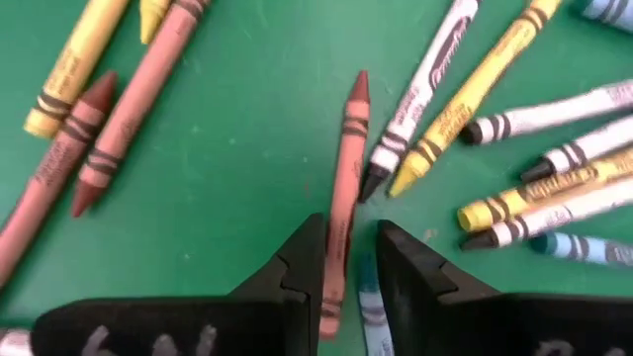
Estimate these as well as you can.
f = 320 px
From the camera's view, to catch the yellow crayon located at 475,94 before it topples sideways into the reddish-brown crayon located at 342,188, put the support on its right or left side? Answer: Left.
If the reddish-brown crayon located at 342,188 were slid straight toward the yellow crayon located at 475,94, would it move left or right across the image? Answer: Right.
